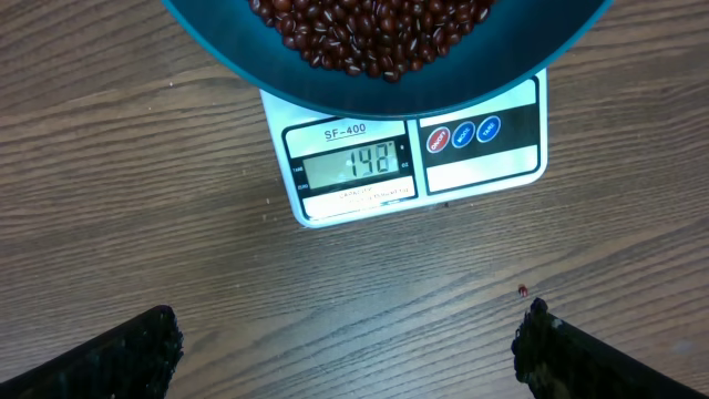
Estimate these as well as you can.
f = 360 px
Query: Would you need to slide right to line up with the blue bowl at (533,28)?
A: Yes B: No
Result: A: Yes
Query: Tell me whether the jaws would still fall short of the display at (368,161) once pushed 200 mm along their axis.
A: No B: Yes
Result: A: No
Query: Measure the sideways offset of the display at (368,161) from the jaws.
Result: 7 mm right
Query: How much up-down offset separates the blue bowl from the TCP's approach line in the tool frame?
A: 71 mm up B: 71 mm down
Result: A: 71 mm up
